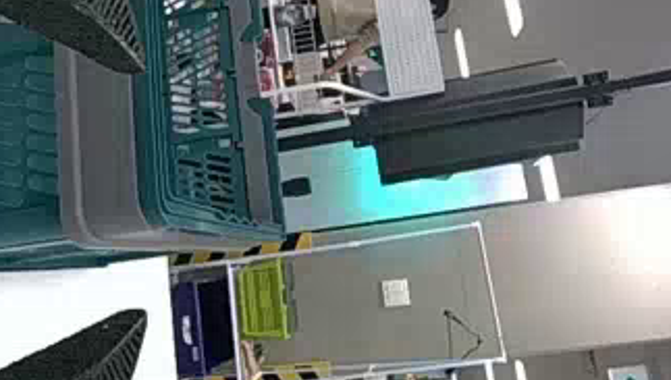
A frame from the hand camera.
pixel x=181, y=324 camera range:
68.6 inches
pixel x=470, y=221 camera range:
87.2 inches
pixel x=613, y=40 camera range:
110.7 inches
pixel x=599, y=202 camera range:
84.5 inches
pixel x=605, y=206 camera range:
84.2 inches
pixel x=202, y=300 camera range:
80.1 inches
